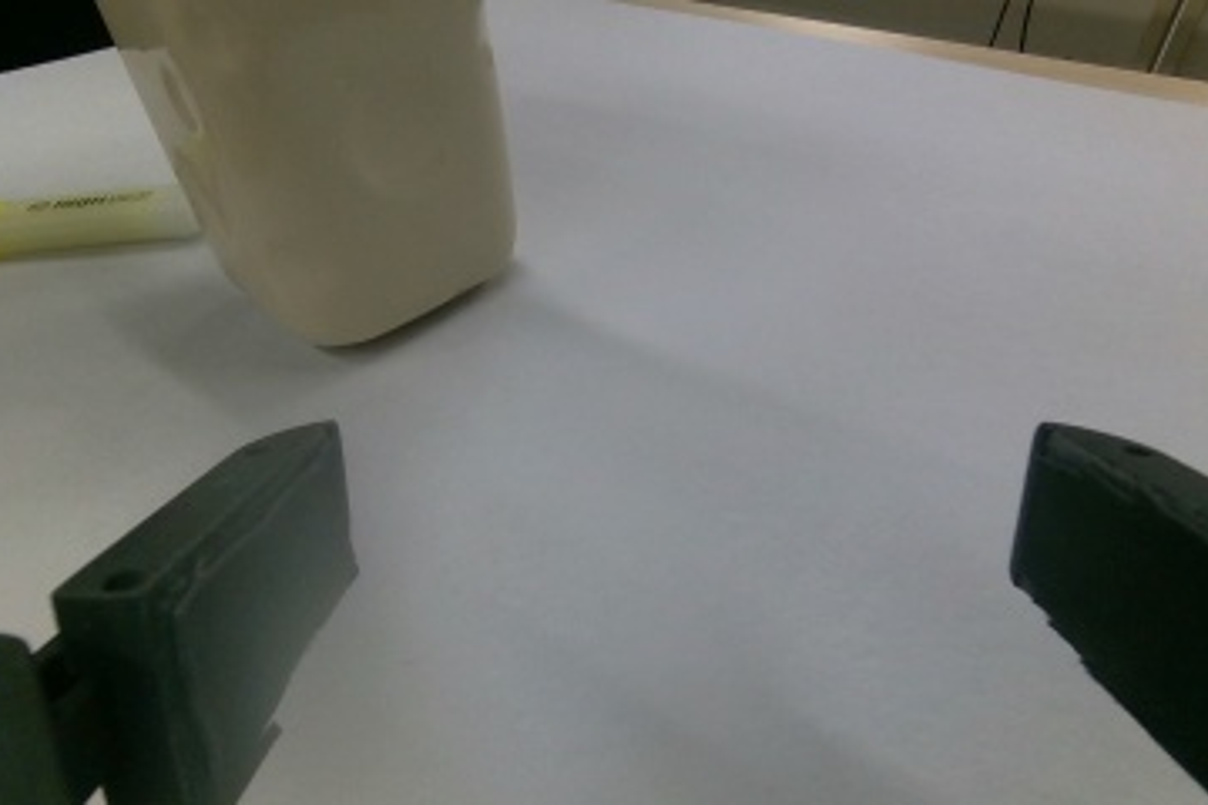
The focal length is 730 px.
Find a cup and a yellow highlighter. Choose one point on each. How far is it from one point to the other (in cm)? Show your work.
Cup: pixel (343, 159), depth ≈ 18.0 cm
Yellow highlighter: pixel (38, 216), depth ≈ 26.8 cm
Gap in the image plane ≈ 14.6 cm
Depth gap = 26.8 − 18.0 = 8.8 cm
Straight-line distance = √(gap in the image plane² + depth gap²) = √(14.6² + 8.8²) = 17.0 cm
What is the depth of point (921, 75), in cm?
36.4
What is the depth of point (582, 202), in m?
0.283
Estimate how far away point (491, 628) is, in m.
0.149
